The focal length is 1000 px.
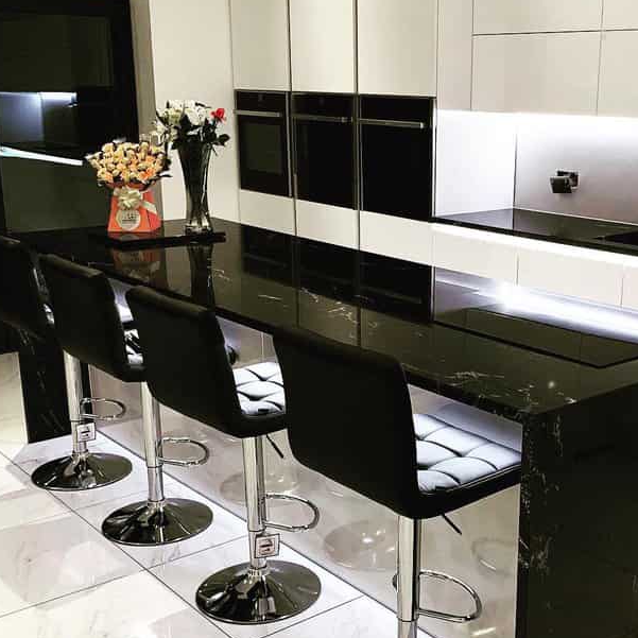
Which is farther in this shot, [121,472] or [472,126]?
[472,126]

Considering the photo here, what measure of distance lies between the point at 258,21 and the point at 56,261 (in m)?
3.25

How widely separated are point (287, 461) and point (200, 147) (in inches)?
52.3

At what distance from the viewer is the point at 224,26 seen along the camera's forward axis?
21.5 ft

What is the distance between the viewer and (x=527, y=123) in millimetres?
5685

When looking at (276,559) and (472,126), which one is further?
(472,126)

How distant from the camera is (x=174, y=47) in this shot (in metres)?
6.43

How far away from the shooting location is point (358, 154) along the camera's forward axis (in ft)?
19.0

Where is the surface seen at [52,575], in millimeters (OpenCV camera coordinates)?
(-935, 903, 3534)

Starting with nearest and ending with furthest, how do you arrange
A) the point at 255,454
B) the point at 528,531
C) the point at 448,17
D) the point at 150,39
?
the point at 528,531 → the point at 255,454 → the point at 448,17 → the point at 150,39

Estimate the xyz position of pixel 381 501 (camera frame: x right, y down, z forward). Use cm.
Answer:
(15, 43, 236)

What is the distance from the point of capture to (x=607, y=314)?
9.78 ft

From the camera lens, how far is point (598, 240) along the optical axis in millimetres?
4623

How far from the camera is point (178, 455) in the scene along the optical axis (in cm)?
423

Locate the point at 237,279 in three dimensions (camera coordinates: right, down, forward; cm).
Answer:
(-28, -13, 352)

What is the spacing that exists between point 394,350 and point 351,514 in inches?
36.0

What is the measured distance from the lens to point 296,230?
6.38 meters

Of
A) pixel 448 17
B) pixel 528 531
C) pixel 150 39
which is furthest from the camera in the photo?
pixel 150 39

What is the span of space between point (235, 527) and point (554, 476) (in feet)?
6.37

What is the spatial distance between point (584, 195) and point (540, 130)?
48 centimetres

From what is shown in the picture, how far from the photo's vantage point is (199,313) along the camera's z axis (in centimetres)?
276

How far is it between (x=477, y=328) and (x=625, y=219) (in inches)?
106
